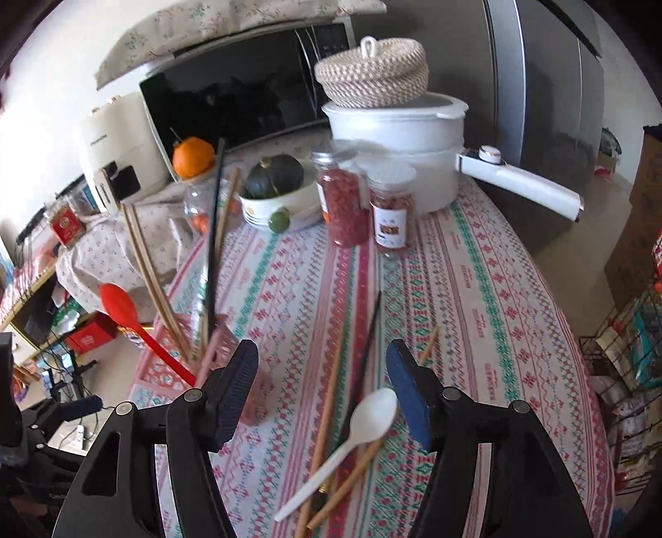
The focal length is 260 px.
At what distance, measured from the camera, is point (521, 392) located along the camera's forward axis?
0.177 m

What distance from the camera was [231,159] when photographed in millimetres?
472

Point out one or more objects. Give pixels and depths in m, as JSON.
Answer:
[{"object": "red spoon", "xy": [128, 319], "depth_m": 0.168}, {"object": "white spoon", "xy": [356, 431], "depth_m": 0.193}, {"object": "white pot", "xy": [397, 141], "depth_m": 0.285}, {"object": "green squash", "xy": [277, 186], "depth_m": 0.376}, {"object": "basket", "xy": [224, 344], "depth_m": 0.191}]

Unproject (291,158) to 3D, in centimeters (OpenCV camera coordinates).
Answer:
(-5.4, -20.5, 39.3)

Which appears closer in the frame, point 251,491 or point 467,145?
point 251,491

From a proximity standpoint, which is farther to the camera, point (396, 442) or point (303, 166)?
point (303, 166)

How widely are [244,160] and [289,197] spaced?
0.229 meters

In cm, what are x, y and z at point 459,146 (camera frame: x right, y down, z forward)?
(20.3, -20.0, 30.3)

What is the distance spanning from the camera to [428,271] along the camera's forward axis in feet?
1.022

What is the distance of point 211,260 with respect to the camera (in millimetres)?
159

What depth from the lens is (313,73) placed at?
0.405 metres

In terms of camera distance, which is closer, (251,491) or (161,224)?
(251,491)

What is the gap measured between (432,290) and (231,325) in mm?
256

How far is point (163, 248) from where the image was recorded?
54.4 cm

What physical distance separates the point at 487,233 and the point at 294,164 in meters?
0.332

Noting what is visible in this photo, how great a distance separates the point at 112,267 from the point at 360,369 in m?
0.656

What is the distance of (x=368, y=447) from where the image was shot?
7.30 inches

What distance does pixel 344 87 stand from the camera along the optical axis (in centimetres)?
25.8
